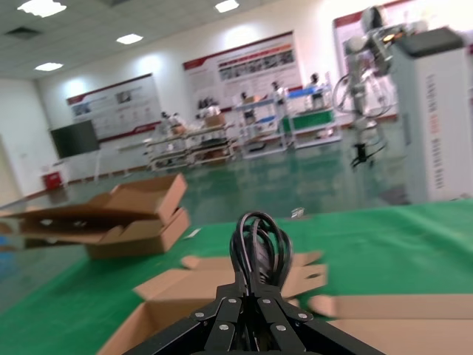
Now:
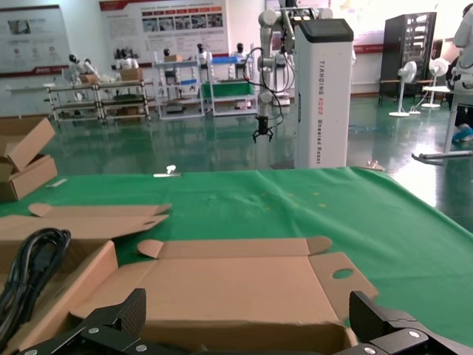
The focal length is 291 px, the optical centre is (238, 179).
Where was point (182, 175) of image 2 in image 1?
[315, 218]
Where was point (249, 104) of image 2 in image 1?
[330, 132]
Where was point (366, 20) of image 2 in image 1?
[453, 22]
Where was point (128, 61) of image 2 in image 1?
[210, 109]
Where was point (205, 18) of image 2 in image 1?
[275, 57]
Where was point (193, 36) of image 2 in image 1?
[266, 76]
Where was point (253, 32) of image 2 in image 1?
[325, 61]
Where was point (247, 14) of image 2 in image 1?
[317, 45]
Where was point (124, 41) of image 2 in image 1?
[205, 92]
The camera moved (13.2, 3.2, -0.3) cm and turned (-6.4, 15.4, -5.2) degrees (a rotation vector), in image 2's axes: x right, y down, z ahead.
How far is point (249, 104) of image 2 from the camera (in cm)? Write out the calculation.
Same point in image 1: (330, 132)
Lens distortion: small
With the camera's turn undone = (330, 132) rotated by (6.4, -15.4, 5.2) degrees = (255, 106)
Disparity in x = 255 − 249 = 6 px, too small to triangulate
Depth ≈ 600.4 cm
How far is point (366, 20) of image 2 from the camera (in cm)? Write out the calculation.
Same point in image 1: (453, 22)
Lens distortion: small
With the camera's turn undone = (453, 22) rotated by (6.4, -15.4, 5.2) degrees = (371, 21)
Disparity in x = 371 − 366 = 5 px, too small to triangulate
Depth ≈ 598.2 cm
